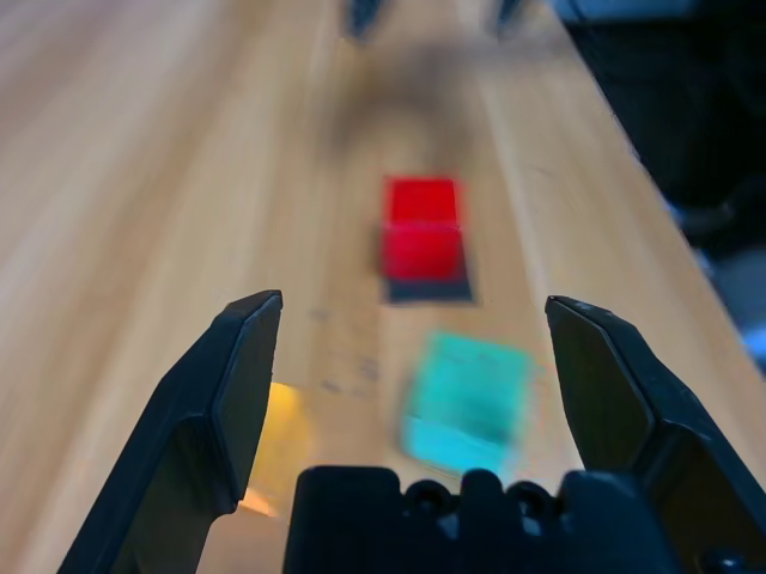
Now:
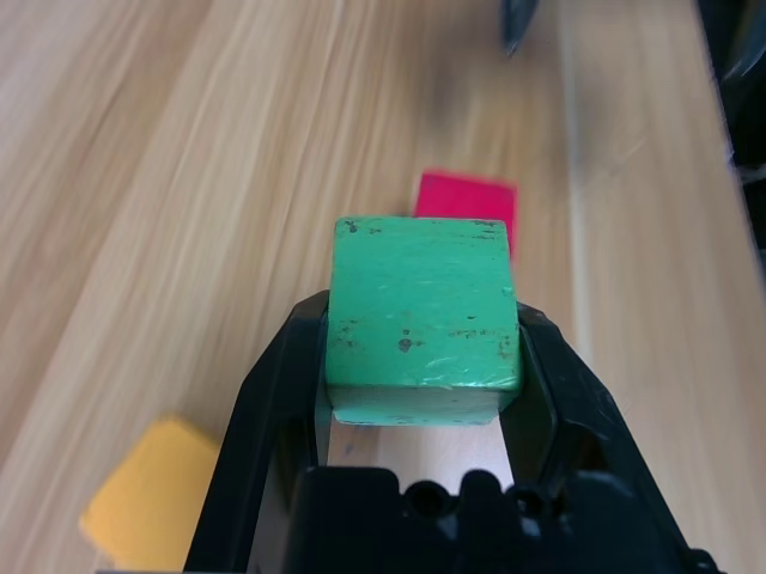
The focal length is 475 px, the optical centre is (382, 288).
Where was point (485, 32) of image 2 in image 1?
[426, 101]
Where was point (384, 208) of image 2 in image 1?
[364, 224]
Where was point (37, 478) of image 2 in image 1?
[102, 450]
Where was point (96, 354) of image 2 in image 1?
[144, 355]
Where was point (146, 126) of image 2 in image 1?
[172, 197]
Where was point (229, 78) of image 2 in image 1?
[233, 158]
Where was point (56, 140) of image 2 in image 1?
[103, 216]
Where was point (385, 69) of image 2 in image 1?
[353, 135]
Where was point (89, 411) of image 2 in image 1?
[141, 396]
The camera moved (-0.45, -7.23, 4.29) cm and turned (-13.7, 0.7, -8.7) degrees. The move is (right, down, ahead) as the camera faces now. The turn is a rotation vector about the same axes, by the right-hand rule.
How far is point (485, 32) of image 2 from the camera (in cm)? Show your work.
Match in image 1: (426, 101)
Lens distortion: small
With the camera's turn undone = (426, 101) rotated by (13.7, -0.7, 8.7) degrees = (467, -36)
Disparity in y = -36 - 32 = -68 px
Pixels from centre = -36 - 288 = -324 px
Depth = (focal length · move down - pixels from centre · move ahead) / disparity = (475 · (-7.23) - (-324) · 4.29) / (-68) = (-3434.25 - (-1389.96)) / (-68) = -2044.29 / (-68) = 30.1 cm
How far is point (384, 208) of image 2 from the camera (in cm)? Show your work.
Match in image 1: (364, 224)
Lens distortion: small
With the camera's turn undone = (364, 224) rotated by (13.7, -0.7, 8.7) degrees = (376, 100)
Disparity in y = 100 - 208 = -108 px
Pixels from centre = 100 - 288 = -188 px
Depth = (focal length · move down - pixels from centre · move ahead) / disparity = (475 · (-7.23) - (-188) · 4.29) / (-108) = (-3434.25 - (-806.52)) / (-108) = -2627.73 / (-108) = 24.3 cm
